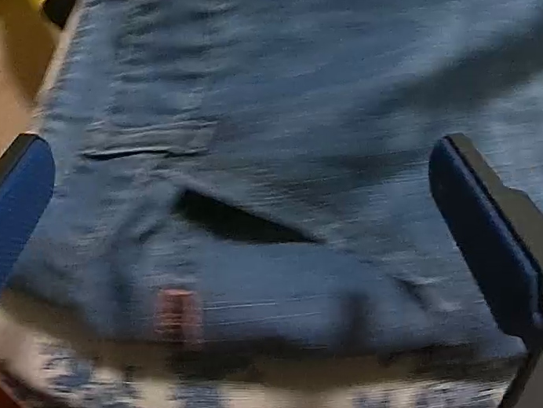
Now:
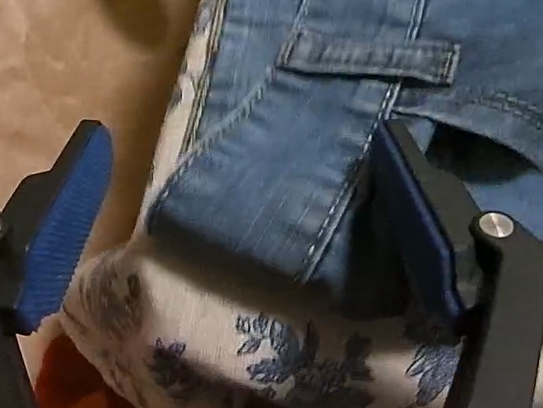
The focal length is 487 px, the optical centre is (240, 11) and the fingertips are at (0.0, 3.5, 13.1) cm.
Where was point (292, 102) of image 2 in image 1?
[88, 180]
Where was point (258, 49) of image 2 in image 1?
[72, 140]
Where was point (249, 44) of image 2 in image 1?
[66, 136]
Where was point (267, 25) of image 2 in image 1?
[81, 119]
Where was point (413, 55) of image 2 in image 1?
[174, 133]
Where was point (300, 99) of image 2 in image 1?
[94, 177]
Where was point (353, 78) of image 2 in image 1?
[132, 156]
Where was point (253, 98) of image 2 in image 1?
[62, 180]
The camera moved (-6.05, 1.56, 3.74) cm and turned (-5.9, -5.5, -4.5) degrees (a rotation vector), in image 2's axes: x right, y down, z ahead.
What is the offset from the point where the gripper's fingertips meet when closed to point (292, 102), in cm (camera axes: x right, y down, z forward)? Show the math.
In image 1: (88, 180)
Lens distortion: too large to triangulate
Depth by eye ≈ 13.8 cm
Right of the camera = (x - centre x) × depth / focal length = (292 - 240) × 13.8 / 487 = 1.5 cm
Down from the camera = (y - centre y) × depth / focal length = (102 - 11) × 13.8 / 487 = 2.6 cm
From the fingertips = (right, down, depth) - fingertips = (1.5, 2.6, 13.8) - (0.0, 3.5, 13.1) = (1.5, -0.9, 0.7) cm
If I closed now, would that point be between the fingertips? maybe
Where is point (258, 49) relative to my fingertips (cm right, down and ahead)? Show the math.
In image 1: (72, 140)
Lens distortion: too large to triangulate
Depth by eye ≈ 15.6 cm
Right of the camera = (x - centre x) × depth / focal length = (258 - 240) × 15.6 / 487 = 0.6 cm
Down from the camera = (y - centre y) × depth / focal length = (49 - 11) × 15.6 / 487 = 1.2 cm
From the fingertips = (right, down, depth) - fingertips = (0.6, 1.2, 15.6) - (0.0, 3.5, 13.1) = (0.6, -2.3, 2.5) cm
If I closed now, would that point be between the fingertips? no
